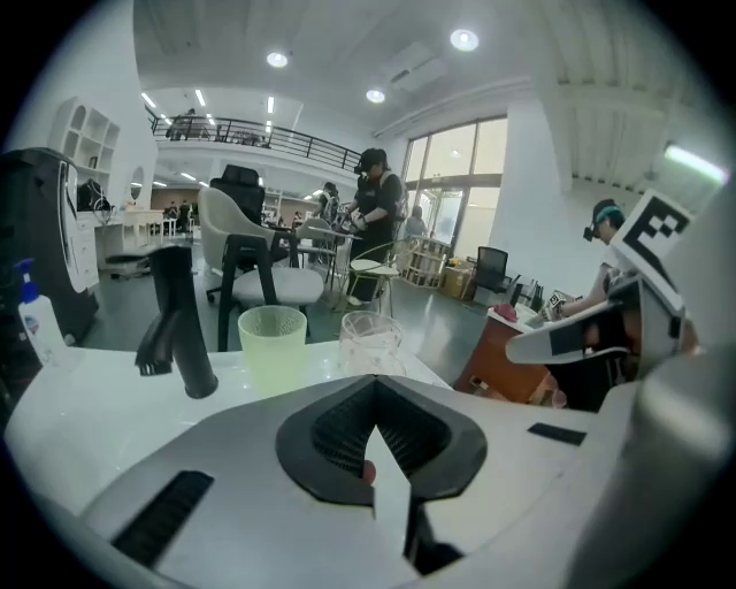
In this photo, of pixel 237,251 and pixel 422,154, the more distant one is pixel 422,154.
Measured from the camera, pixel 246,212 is 121 centimeters away.
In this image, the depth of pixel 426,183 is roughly 438 centimeters.
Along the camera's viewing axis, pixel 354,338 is 22 centimeters out.
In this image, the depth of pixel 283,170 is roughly 413 centimeters.
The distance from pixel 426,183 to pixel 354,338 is 549 centimeters.
